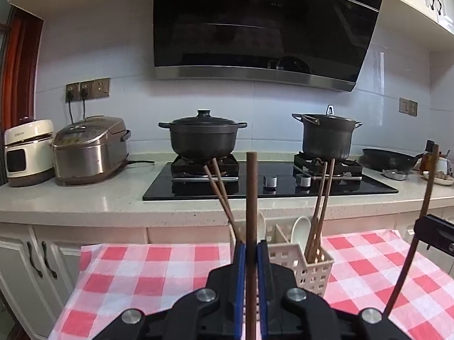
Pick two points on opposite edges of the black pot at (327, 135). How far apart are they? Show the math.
Real size ~ 15.6 cm
Edges: (317, 157), (328, 114)
Size in the image = sqrt((328 - 317)**2 + (157 - 114)**2) = 44 px
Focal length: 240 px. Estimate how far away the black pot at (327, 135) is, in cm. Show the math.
Distance from the camera = focal length * real size / size in the image = 240 * 15.6 / 44 = 85.1 cm
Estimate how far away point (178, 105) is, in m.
1.00
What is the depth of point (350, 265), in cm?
49.2
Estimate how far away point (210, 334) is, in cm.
6.0
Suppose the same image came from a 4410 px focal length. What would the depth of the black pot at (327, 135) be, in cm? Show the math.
Distance from the camera = focal length * real size / size in the image = 4410 * 15.6 / 44 = 1563.5 cm
